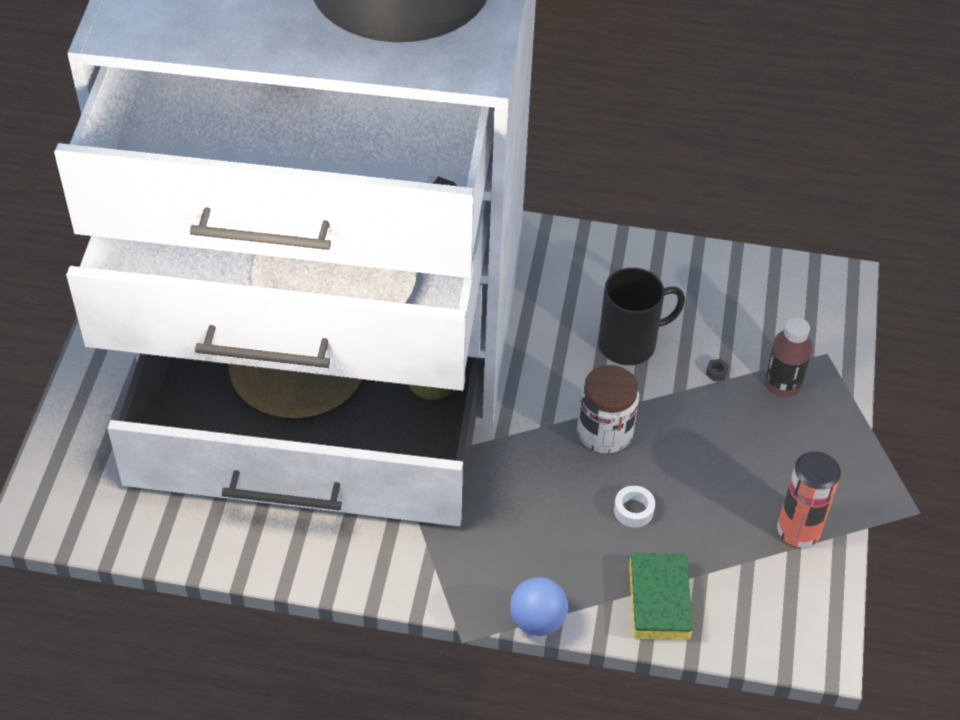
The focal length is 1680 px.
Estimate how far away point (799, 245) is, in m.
3.594
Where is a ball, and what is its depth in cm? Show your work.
Position in the image: (539, 606)
Opposite edges: (539, 577), (539, 635)
Apparent span = 635 - 577 = 58 px
Real span ≈ 6.5 cm
Distance from the camera = focal length × real span / apparent span = 1680 × 6.5 / 58 = 188.3 cm
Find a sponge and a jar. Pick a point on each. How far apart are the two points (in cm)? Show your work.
Sponge: pixel (660, 596), depth ≈ 195.2 cm
Jar: pixel (608, 409), depth ≈ 203.4 cm
Difference across the image ≈ 22.2 cm
Depth difference = 203.4 - 195.2 = 8.2 cm
Straight-line distance = √(difference across the image² + depth difference²) = √(22.2² + 8.2²) = 23.7 cm
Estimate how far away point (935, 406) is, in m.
3.334
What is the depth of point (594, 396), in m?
2.037
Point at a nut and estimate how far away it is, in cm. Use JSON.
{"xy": [715, 374], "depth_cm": 217.2}
